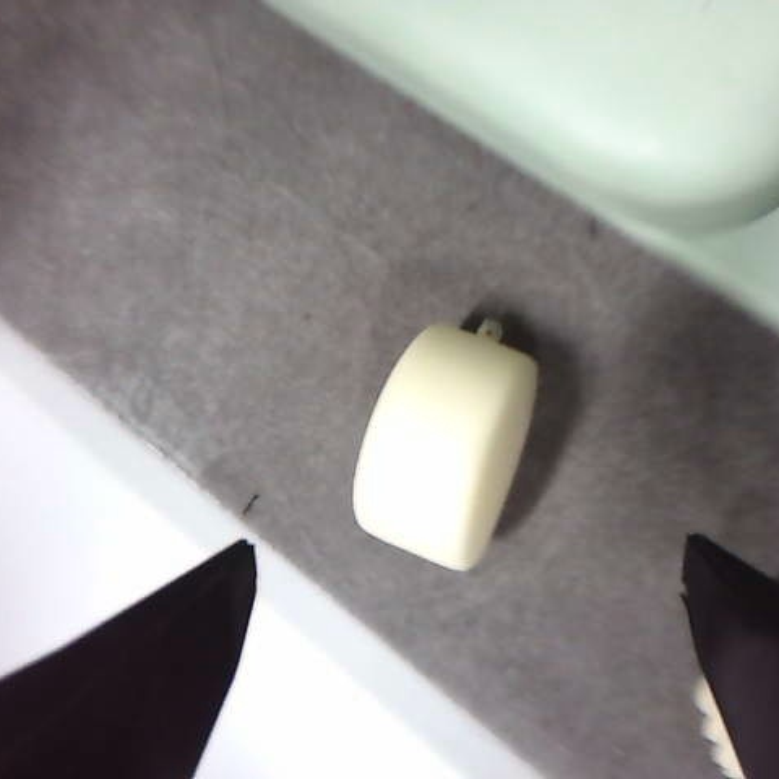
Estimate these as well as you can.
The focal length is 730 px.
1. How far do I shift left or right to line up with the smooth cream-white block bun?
Looks like 7 millimeters left.
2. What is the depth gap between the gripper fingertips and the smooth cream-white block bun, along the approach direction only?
59 millimeters more.
